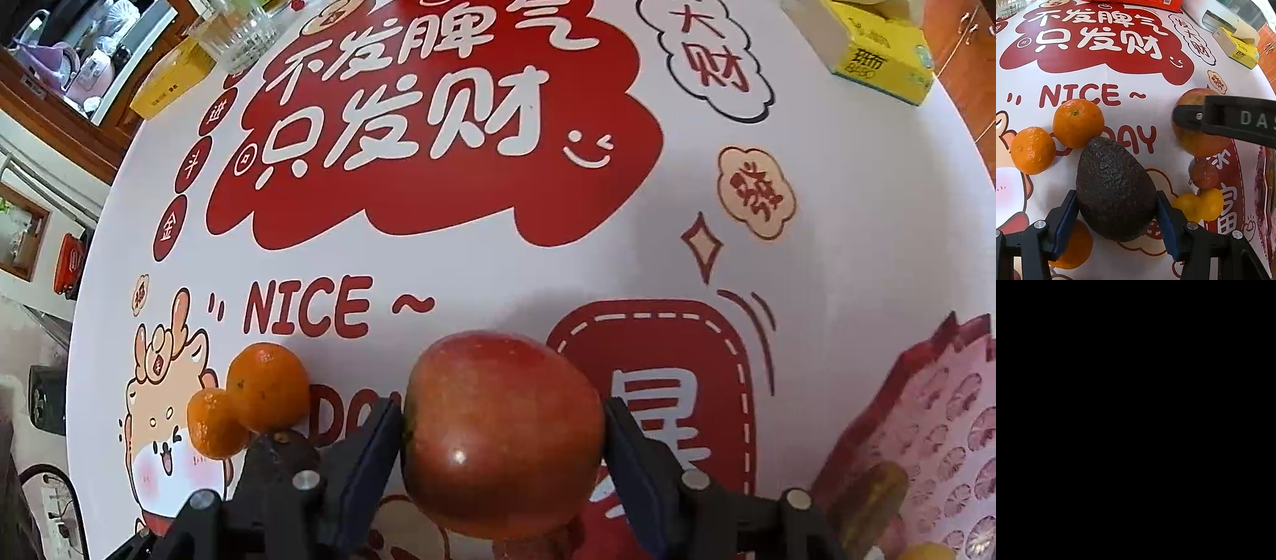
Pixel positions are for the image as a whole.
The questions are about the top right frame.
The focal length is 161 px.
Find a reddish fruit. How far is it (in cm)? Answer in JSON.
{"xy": [1204, 174], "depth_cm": 14.9}
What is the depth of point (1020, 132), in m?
0.118
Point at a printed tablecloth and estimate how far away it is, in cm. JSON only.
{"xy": [1088, 80], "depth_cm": 18.0}
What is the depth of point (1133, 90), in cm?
18.7
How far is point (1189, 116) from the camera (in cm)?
11.1
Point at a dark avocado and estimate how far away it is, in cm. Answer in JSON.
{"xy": [1115, 188], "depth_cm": 9.4}
